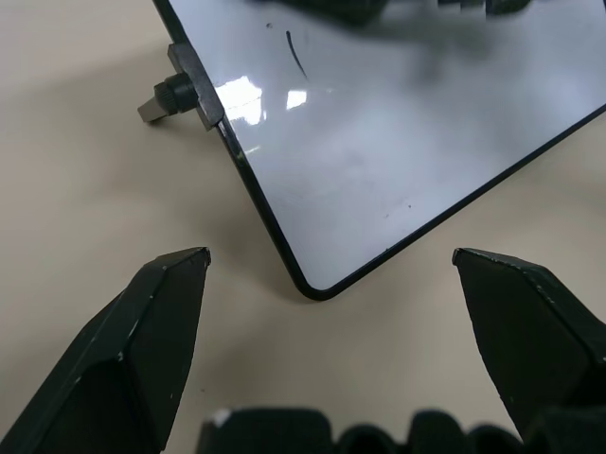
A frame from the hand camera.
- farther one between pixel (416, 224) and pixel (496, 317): pixel (416, 224)
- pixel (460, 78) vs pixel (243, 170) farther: pixel (460, 78)
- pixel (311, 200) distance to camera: 16.1cm
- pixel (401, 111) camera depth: 17.9cm
